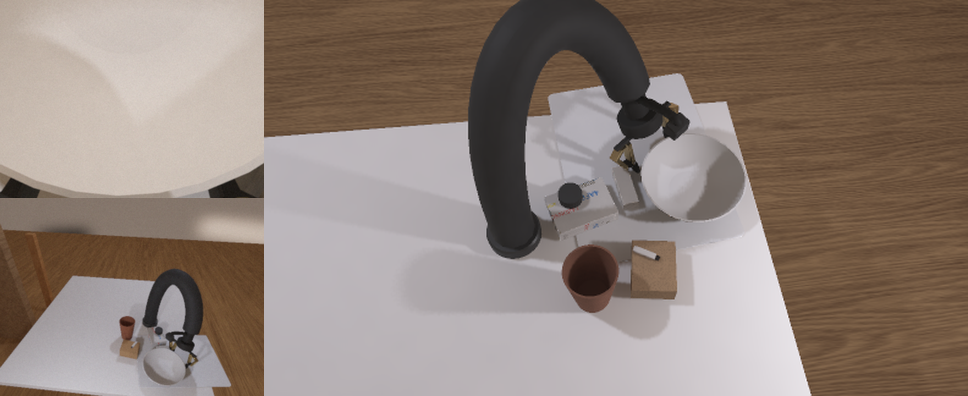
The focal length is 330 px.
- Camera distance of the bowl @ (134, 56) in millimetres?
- 155 millimeters
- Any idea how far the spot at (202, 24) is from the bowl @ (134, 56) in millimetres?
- 34 millimeters
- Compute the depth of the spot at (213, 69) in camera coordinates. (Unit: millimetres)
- 144 millimeters
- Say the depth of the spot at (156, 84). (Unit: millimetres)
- 152 millimeters
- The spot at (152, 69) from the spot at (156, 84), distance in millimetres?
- 7 millimeters
